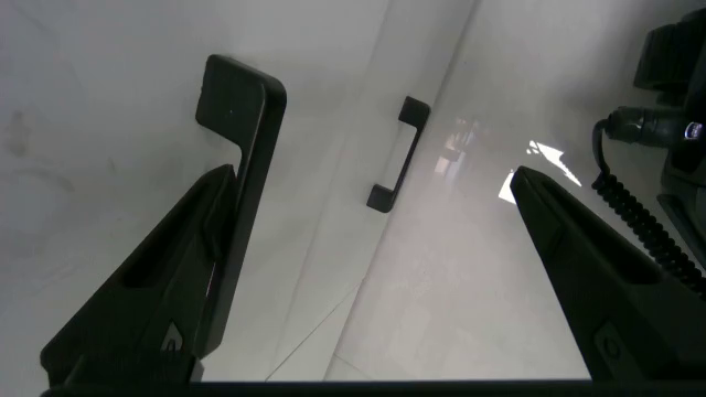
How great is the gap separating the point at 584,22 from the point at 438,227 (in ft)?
0.946

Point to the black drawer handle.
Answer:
(237, 105)

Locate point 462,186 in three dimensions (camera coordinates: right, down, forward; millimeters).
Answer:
(143, -22, 475)

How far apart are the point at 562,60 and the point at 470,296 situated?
31.6cm

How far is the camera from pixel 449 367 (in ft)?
1.757

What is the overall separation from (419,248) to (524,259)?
0.136m

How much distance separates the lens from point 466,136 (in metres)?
0.461

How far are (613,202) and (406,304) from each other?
30.3 cm

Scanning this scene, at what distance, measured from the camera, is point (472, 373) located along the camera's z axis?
0.522 metres

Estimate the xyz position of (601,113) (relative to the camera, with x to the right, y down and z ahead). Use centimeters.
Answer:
(27.8, -10.2, 40.3)

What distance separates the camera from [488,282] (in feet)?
1.600

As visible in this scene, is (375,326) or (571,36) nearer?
(571,36)

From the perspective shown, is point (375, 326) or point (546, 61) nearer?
point (546, 61)

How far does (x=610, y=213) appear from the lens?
427mm

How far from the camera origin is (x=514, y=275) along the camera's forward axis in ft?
1.548

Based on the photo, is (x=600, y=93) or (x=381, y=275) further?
(x=381, y=275)

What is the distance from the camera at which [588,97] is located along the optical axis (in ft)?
1.326

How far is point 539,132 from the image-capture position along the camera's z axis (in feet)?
1.408
